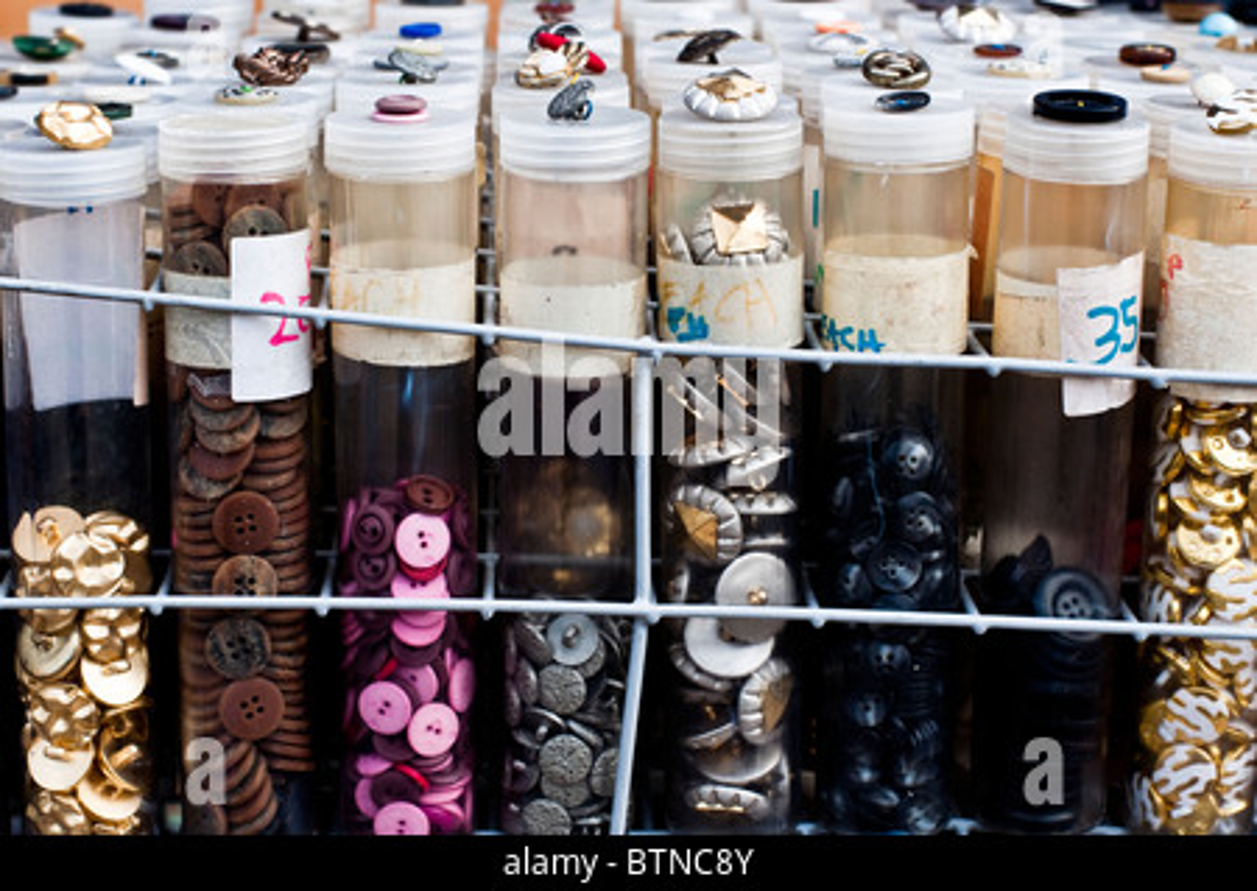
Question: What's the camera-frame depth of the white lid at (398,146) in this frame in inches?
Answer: 24.1 inches.

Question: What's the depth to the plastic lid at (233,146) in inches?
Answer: 23.9 inches.

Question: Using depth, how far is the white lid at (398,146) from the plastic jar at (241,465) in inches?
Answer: 3.1 inches.

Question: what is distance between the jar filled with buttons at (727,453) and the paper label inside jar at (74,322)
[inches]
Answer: 5.9 inches.

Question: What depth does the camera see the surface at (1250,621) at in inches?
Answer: 25.0 inches.

